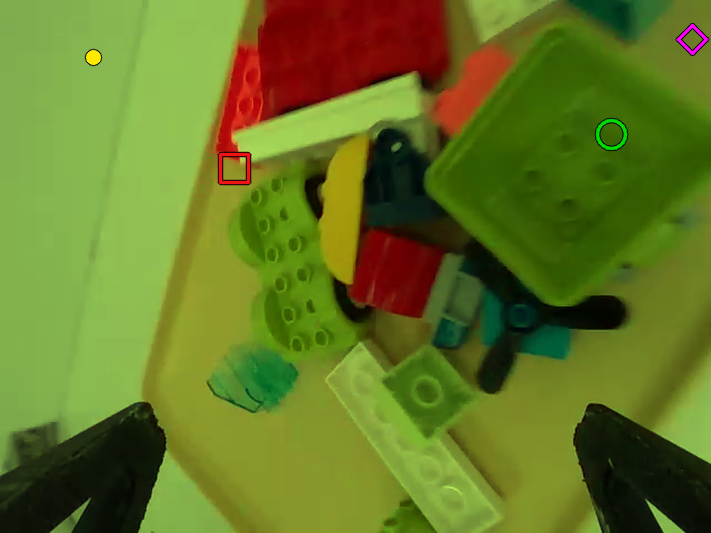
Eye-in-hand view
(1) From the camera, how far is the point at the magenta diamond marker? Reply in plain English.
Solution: The depth is 14.8 cm.
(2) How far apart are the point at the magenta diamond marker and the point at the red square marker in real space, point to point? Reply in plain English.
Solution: They're about 22.7 cm apart.
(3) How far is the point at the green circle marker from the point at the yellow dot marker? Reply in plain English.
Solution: 33.7 cm
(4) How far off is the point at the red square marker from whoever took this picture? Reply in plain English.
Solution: The camera is 26.7 cm from the point at the red square marker.
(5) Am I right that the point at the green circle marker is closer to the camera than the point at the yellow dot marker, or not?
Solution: Yes
